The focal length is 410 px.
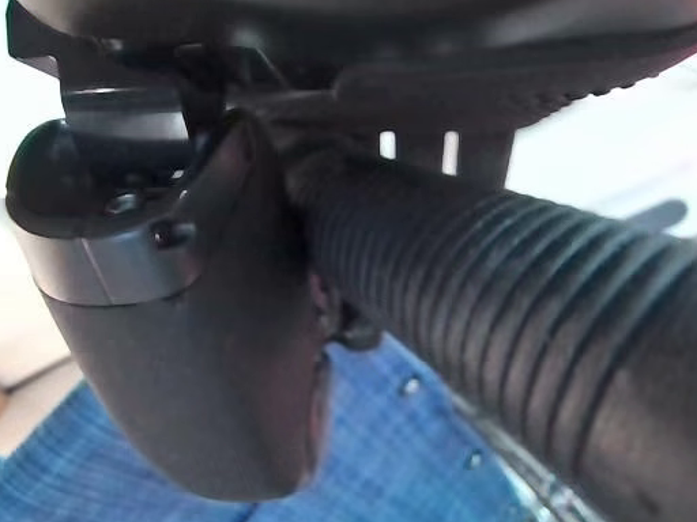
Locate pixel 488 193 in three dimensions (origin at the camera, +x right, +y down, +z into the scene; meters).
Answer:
(0.022, -0.010, 0.063)

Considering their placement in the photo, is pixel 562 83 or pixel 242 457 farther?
pixel 242 457

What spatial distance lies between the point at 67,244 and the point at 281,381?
1.65 inches

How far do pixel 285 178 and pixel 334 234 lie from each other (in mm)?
14

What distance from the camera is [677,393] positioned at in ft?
0.13

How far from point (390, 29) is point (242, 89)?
0.03m

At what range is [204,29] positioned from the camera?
0.05 meters

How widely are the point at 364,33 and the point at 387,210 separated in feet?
0.09

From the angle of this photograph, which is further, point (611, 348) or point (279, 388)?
point (279, 388)

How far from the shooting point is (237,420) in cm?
7.3

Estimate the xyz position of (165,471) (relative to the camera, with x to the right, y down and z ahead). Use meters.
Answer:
(-0.034, 0.039, 0.077)

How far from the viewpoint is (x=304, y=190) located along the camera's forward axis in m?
0.08

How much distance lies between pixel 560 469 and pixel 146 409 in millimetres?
62

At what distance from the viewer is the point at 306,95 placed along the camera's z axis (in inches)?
2.57

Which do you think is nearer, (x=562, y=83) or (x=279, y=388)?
(x=562, y=83)

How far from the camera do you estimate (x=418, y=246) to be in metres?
0.06

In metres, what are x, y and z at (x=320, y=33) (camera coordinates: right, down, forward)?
(-0.003, -0.027, 0.050)

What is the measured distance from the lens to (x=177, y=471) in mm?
76

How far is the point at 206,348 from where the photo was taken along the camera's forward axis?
0.07 m

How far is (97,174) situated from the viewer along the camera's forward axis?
0.06 metres

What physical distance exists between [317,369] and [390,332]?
27 mm
